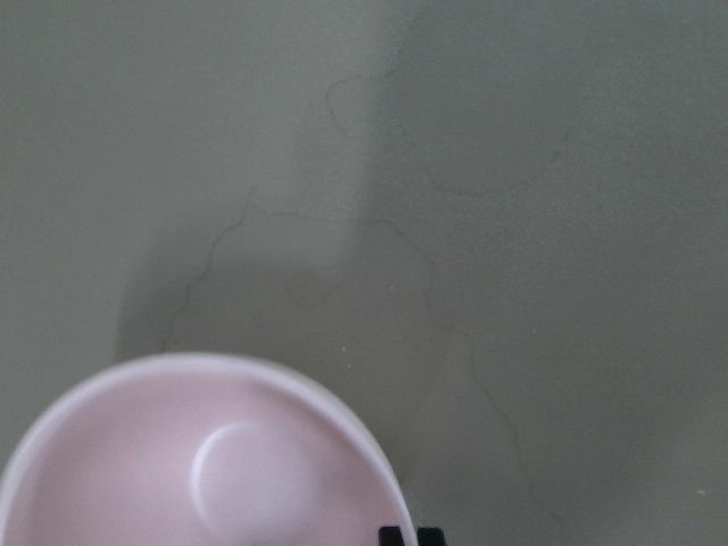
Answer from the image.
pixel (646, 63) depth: 6.5 inches.
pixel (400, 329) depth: 7.2 inches.
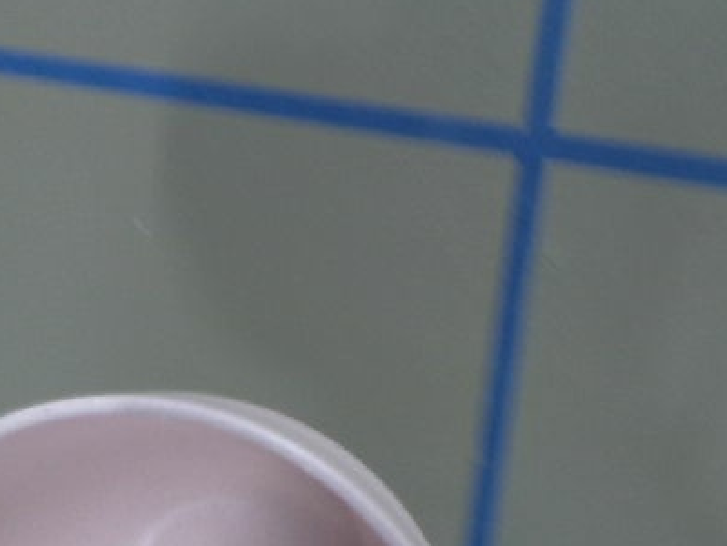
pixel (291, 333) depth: 12.6 inches.
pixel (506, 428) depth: 12.0 inches.
